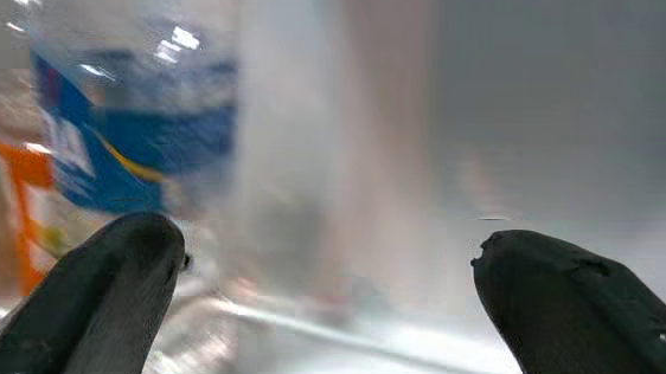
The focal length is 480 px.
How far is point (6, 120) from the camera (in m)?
0.196
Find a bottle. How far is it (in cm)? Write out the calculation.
Pixel: (154, 111)
Edge pixels: (43, 105), (236, 105)
Size in the image = 236 - 43 = 193 px
Actual size ≈ 6.3 cm
Depth = focal length * actual size / size in the image = 480 * 6.3 / 193 = 15.7 cm
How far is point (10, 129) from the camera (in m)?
0.194
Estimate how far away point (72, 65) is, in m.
0.152
